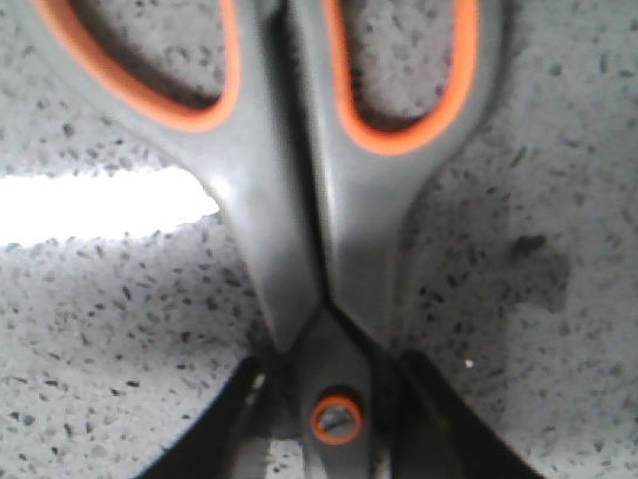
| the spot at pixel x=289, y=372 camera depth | 11.8 cm |
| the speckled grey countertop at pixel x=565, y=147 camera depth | 10.9 cm |
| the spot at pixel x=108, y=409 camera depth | 12.7 cm |
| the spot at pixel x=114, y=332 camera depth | 12.2 cm |
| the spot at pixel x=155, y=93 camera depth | 10.2 cm |
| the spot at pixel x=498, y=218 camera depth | 11.3 cm |
